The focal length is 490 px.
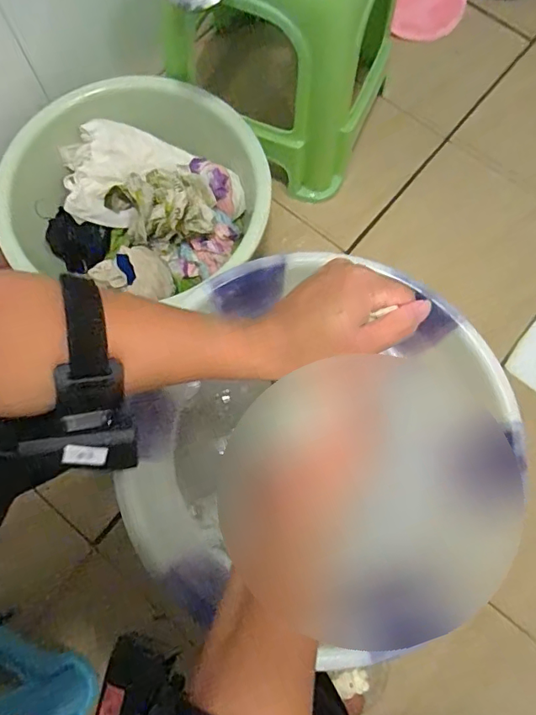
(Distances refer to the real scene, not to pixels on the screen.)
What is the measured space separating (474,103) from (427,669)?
89.5 centimetres

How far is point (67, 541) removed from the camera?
0.683m

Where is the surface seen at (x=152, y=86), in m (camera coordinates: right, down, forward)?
(-0.170, -0.397, 0.713)

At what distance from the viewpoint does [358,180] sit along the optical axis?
2.703 ft

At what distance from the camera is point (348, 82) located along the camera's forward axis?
0.674m

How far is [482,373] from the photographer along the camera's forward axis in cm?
58.8

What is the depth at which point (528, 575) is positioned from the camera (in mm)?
700

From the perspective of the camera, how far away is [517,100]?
2.902ft

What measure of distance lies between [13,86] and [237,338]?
703 millimetres

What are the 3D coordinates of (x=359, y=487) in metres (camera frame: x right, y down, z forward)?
(0.116, 0.166, 0.635)

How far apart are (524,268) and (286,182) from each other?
405 millimetres

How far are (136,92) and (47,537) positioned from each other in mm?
653

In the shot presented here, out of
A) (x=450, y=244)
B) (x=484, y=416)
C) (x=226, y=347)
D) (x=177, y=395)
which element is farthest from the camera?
(x=450, y=244)

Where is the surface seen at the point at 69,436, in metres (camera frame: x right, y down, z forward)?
(-0.119, 0.047, 0.292)

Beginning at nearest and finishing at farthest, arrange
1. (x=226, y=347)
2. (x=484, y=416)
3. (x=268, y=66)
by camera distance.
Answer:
(x=226, y=347), (x=484, y=416), (x=268, y=66)

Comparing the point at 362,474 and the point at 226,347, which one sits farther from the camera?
the point at 362,474

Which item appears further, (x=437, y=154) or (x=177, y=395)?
(x=437, y=154)

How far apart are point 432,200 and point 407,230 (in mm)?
67

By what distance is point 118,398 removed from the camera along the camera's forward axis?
0.936 ft

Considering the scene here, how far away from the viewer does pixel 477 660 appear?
0.619 metres

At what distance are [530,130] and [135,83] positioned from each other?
668mm

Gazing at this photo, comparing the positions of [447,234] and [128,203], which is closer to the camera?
[128,203]

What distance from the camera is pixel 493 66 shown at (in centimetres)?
89.7
